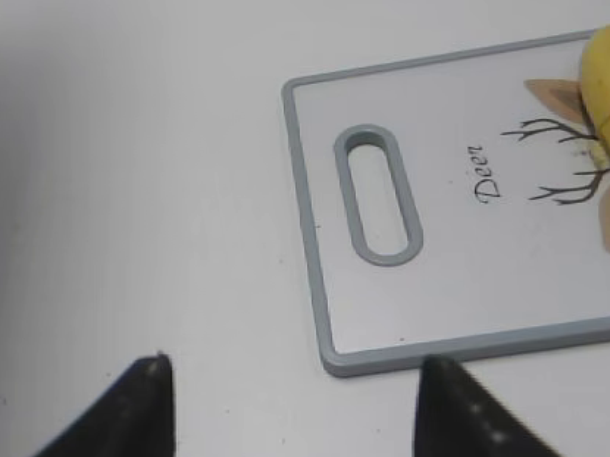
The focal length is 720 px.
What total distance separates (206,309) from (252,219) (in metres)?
0.065

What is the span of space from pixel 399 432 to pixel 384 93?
229mm

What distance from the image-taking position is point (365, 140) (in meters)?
0.454

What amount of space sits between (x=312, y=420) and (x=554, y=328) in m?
0.129

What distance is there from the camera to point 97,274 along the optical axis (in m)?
0.410

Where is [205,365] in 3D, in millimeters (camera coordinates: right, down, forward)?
(-51, 70, 370)

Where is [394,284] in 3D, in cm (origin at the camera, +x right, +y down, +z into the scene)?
(4.8, 3.0, 38.7)

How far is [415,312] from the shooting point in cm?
37.6

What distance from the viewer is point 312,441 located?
0.343m

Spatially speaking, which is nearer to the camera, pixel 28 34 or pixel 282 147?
pixel 282 147

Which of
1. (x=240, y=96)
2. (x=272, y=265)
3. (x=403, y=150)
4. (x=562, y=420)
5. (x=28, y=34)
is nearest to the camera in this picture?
(x=562, y=420)

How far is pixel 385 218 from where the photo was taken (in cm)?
41.6

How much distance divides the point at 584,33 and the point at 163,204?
307 mm

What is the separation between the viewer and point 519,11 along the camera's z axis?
20.78 inches

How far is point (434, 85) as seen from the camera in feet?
1.570

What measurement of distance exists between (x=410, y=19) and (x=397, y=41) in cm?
2.7

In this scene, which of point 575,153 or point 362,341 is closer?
point 362,341

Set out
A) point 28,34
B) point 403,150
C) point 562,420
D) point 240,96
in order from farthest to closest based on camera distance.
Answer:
point 28,34 → point 240,96 → point 403,150 → point 562,420

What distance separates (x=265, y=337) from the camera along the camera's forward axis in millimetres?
378

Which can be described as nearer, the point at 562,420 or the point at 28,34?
the point at 562,420

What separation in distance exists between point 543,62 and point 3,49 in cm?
39.1

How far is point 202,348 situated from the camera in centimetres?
37.6

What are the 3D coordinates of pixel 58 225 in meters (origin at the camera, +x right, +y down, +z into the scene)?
(-0.149, -0.002, 0.432)
